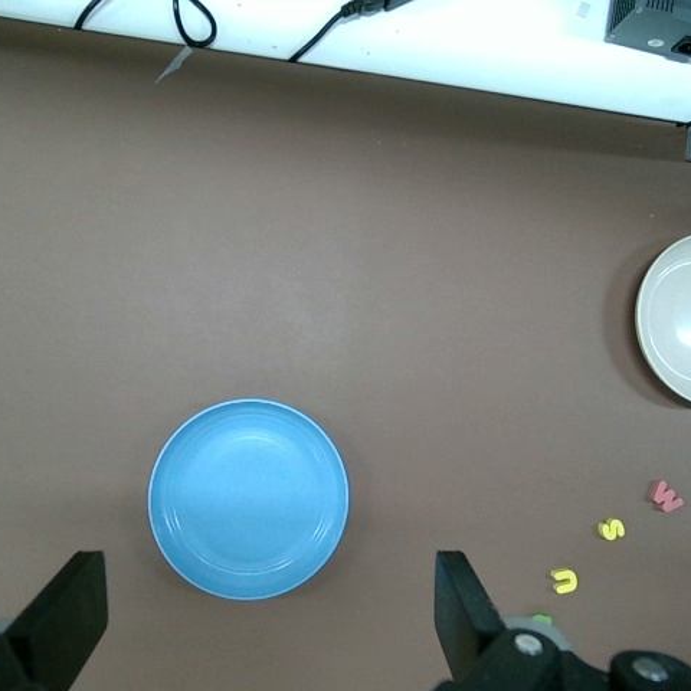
(1) my fingertips and the blue plate at <249, 478>, less than 30 cm apart? Answer in JSON.
Solution: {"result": false}
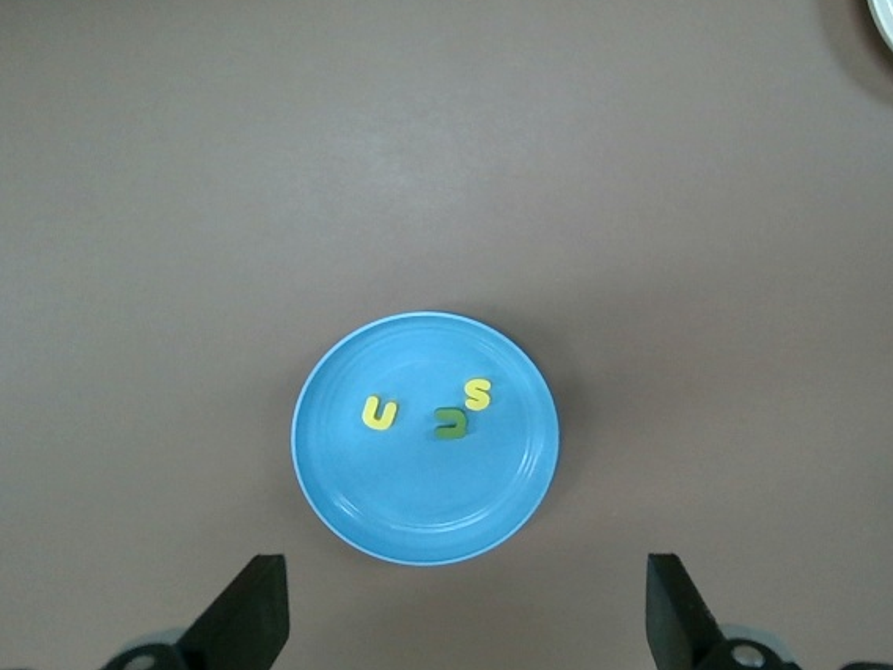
(2) my fingertips and the blue plate at <434, 482>, less than 70 cm apart? Answer in JSON.
Solution: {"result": true}
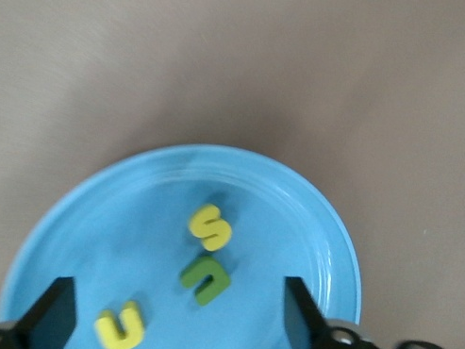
(3) my fingertips and the blue plate at <116, 235>, less than 10 cm apart? Answer in JSON.
Solution: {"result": true}
